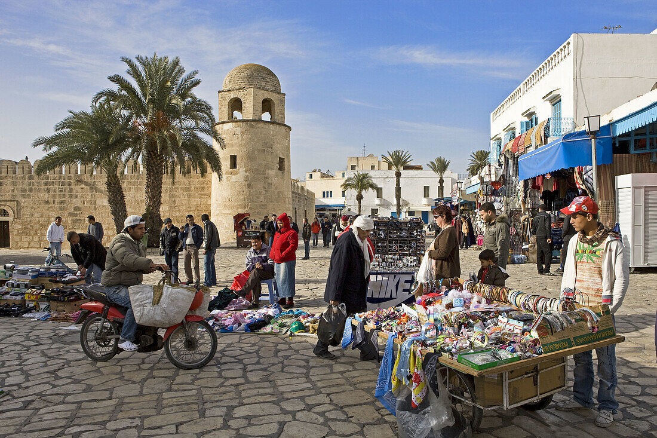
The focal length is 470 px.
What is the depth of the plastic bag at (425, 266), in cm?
506.2
